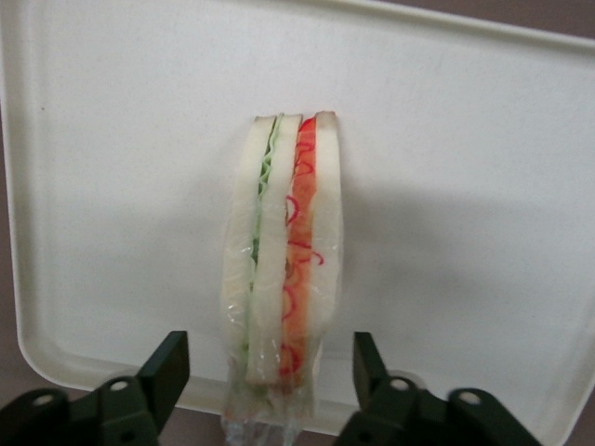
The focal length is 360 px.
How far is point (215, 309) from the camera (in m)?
0.240
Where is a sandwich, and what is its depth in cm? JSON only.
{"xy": [284, 252], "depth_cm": 15.0}
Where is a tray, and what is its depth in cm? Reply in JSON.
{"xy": [465, 186], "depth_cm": 20.6}
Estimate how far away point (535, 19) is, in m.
0.182
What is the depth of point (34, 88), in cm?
20.6
